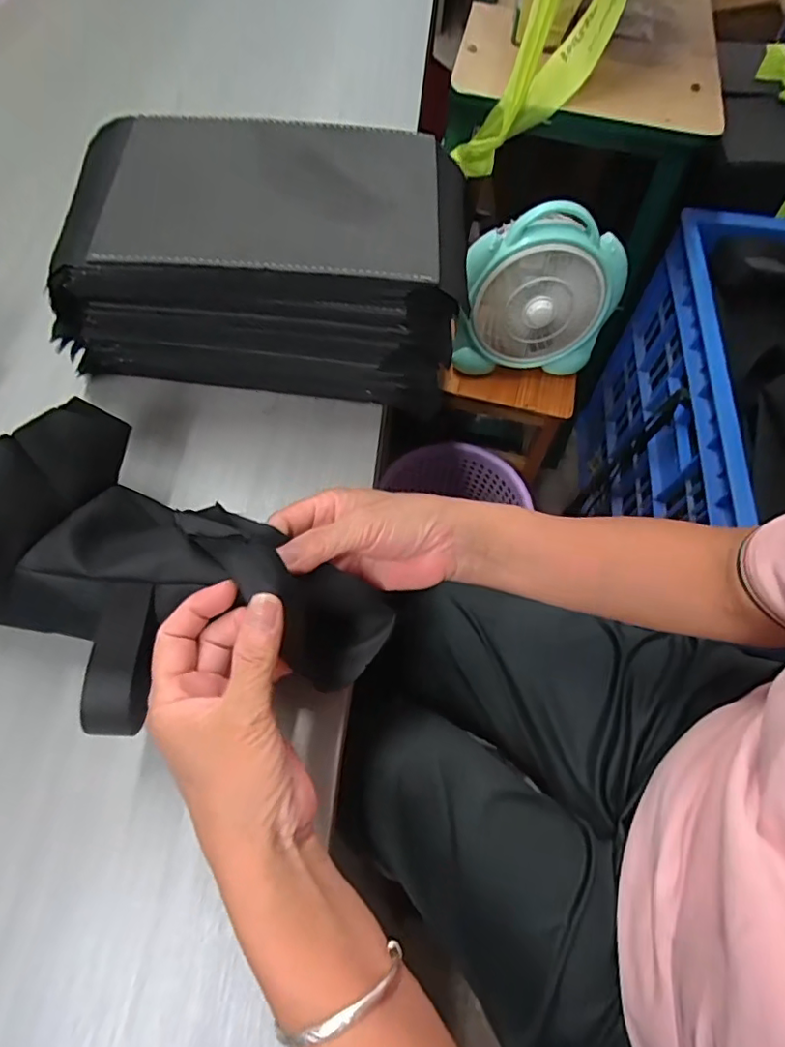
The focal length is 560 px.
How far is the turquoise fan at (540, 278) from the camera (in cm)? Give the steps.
Opposite edges: (466, 283), (626, 283)
Real span ≈ 23.4 cm
Span in pixels = 626 − 466 = 160 px
Depth = focal length × real span / span in pixels = 560 × 23.4 / 160 = 81.9 cm
